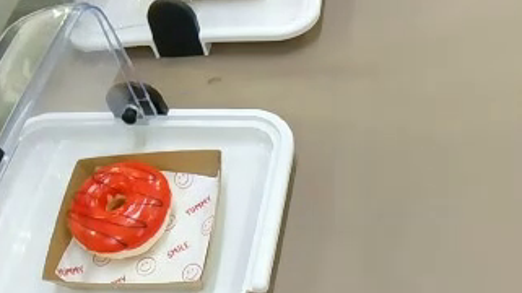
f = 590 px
The span of the red-iced donut seen at <121, 207> from edge to edge is 8.7 centimetres.
